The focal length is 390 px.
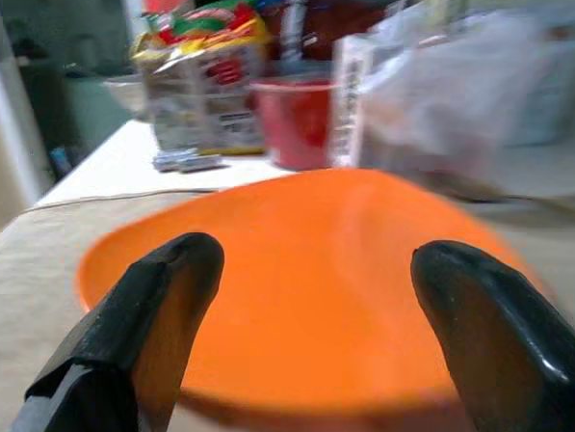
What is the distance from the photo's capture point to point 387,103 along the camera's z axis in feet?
0.890

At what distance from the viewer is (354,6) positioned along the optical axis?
0.439m

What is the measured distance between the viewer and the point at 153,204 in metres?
0.323

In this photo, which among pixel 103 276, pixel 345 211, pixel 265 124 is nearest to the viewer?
pixel 103 276

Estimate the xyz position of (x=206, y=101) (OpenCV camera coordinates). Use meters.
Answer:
(-0.090, -0.127, 0.426)

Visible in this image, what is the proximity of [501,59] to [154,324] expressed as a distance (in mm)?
313

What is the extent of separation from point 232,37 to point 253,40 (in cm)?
2.6

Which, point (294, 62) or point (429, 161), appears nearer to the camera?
point (429, 161)

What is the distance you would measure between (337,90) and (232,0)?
25.7cm

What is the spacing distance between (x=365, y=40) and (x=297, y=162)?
13.1 centimetres

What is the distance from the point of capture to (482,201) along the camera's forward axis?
0.303 m

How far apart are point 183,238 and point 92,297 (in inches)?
4.69

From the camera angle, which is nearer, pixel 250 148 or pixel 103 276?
pixel 103 276

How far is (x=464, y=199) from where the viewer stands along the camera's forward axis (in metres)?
0.307

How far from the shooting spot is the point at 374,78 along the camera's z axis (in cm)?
26.7

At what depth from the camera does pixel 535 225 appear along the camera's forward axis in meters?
0.265

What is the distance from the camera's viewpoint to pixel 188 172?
1.338ft

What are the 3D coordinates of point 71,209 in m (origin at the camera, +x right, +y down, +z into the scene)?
(-0.185, -0.005, 0.325)

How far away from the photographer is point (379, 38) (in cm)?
30.7

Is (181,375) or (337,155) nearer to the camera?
(181,375)

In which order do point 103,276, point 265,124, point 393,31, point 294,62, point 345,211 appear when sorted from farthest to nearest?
point 294,62 > point 265,124 > point 393,31 > point 345,211 > point 103,276

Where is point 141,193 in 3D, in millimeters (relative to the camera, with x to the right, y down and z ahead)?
(-134, -21, 350)

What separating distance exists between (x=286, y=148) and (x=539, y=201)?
0.734 feet
